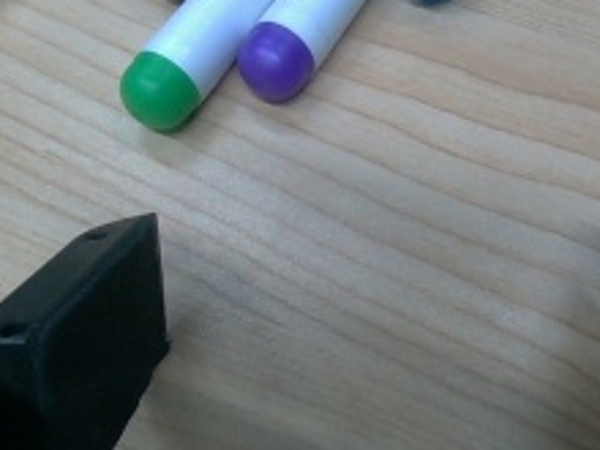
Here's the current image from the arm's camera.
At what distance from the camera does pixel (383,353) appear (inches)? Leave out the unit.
4.0
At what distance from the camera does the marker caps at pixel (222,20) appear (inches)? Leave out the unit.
4.8
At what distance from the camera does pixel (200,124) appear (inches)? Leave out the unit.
5.0
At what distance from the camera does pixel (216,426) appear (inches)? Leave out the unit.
3.9
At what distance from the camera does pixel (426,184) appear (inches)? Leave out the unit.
4.6
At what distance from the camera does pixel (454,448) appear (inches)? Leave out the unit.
3.7
